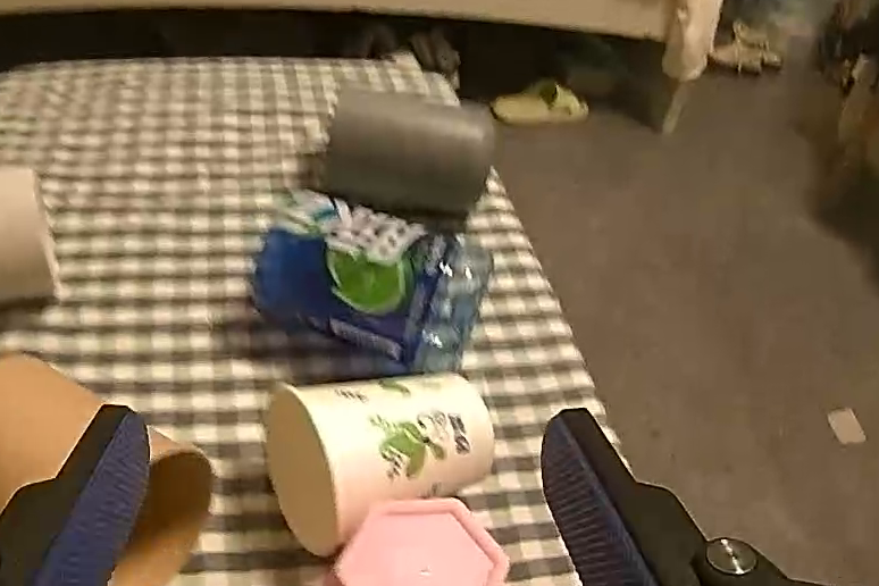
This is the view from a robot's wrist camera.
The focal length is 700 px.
Give me the width of the blue bottle, please. Report lengths in centimetres. Leave out the unit.
6.6

How long is the blue bottle from one end to the other in centimetres? Leave out the unit.
10.8

I need to know which of the brown paper cup at <18, 416> and the blue bottle is farther from the camera.
blue bottle

How far is the white cup at <346, 446> from me, looking through this camera in centimetres? Leave out the unit.
24.8

